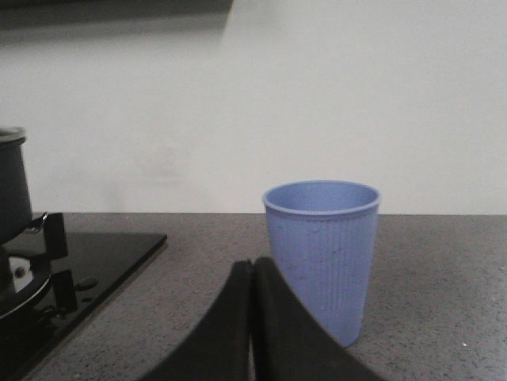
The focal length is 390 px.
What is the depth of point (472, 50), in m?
0.48
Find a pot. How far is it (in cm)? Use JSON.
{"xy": [14, 198], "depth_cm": 35.4}
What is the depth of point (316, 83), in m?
0.52
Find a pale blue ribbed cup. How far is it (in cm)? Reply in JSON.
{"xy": [322, 220], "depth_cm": 23.7}
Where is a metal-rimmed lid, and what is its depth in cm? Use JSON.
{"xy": [9, 134], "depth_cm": 35.3}
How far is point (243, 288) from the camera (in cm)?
9.2
